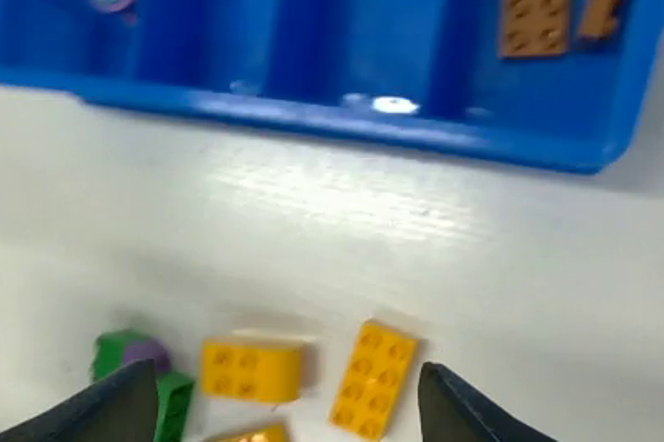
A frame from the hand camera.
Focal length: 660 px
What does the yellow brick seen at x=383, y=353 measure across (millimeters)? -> 32
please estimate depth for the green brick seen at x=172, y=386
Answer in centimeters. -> 40.7
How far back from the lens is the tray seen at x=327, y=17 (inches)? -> 14.6
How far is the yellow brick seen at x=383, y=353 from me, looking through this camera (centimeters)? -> 36.2
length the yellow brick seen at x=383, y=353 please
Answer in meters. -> 0.062
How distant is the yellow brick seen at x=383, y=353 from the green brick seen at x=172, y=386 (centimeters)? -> 13.6
